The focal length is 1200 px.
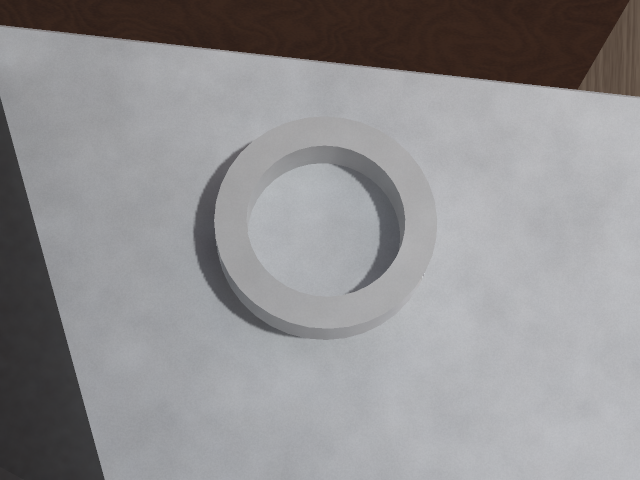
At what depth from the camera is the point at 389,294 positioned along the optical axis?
563 millimetres

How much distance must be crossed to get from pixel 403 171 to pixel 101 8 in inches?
21.60

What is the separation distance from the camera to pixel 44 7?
1.059 metres

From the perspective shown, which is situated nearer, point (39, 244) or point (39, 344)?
point (39, 344)

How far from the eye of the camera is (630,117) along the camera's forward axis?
0.622m

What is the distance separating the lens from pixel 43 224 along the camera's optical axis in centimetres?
59.2

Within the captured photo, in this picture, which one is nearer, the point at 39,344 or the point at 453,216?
the point at 39,344

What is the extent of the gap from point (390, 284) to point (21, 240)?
170mm

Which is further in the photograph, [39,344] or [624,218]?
[624,218]

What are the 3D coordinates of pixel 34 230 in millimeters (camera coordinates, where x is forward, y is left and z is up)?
(580, 138, 5)

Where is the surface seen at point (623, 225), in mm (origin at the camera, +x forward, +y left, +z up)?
(604, -153, 7)

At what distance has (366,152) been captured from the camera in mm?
584

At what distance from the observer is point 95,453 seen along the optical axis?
55.1cm

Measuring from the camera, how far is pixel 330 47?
3.528 feet

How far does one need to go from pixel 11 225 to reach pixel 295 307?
13.9cm

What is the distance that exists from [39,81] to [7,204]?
5.22 inches

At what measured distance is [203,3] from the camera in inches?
40.22

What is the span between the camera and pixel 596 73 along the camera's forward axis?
1.589m

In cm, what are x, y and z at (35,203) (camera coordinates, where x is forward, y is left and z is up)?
(59.5, 14.1, 1.8)

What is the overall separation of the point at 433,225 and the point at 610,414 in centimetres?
12.4

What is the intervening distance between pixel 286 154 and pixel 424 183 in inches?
2.69
